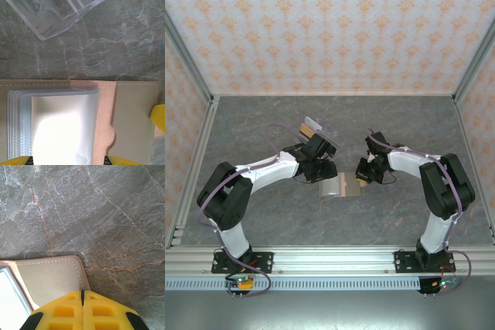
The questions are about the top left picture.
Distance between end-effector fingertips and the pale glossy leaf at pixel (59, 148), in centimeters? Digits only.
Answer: 4.1
